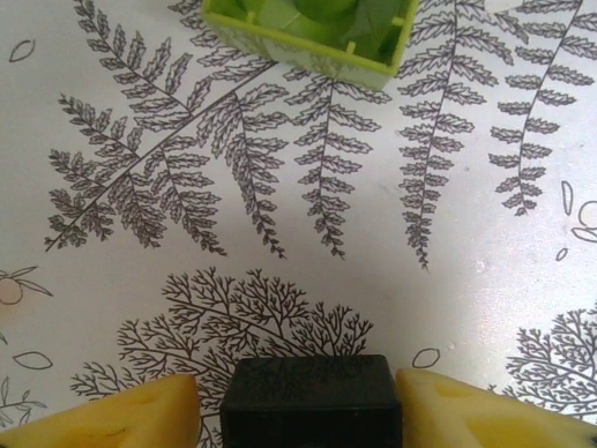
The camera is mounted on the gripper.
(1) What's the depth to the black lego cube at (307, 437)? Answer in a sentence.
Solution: In camera coordinates, the black lego cube at (307, 437) has a depth of 7.9cm.
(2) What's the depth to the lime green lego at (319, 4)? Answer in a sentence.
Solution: In camera coordinates, the lime green lego at (319, 4) has a depth of 7.5cm.
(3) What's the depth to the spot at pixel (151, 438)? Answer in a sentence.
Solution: In camera coordinates, the spot at pixel (151, 438) has a depth of 6.8cm.
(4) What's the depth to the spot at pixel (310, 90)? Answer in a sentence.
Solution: In camera coordinates, the spot at pixel (310, 90) has a depth of 9.2cm.
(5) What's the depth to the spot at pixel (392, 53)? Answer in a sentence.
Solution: In camera coordinates, the spot at pixel (392, 53) has a depth of 7.3cm.
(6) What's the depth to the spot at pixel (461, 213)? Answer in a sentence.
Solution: In camera coordinates, the spot at pixel (461, 213) has a depth of 9.4cm.
